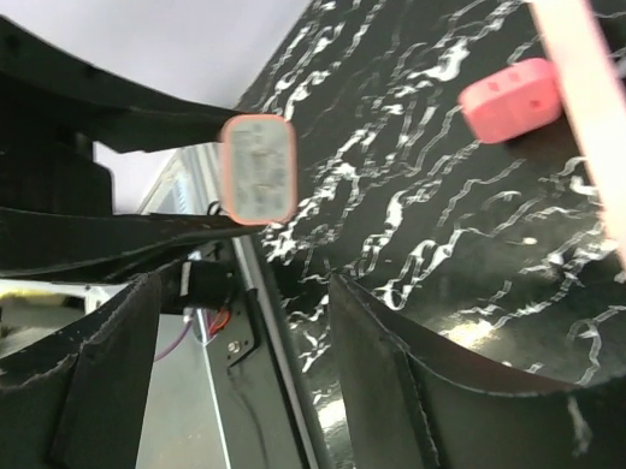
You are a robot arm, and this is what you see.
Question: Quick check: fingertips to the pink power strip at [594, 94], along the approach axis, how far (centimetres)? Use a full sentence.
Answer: To be level with the pink power strip at [594, 94], the gripper must still advance 15.4 centimetres.

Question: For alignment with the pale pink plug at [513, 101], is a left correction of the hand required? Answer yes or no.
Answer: No.

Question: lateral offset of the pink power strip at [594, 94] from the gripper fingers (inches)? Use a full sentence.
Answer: Compared with the fingertips, the pink power strip at [594, 94] sits off to the side by 8.2 inches right.

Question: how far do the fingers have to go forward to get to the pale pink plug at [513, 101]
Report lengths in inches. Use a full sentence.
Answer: The approach-axis offset between the TCP and the pale pink plug at [513, 101] is 6.9 inches.

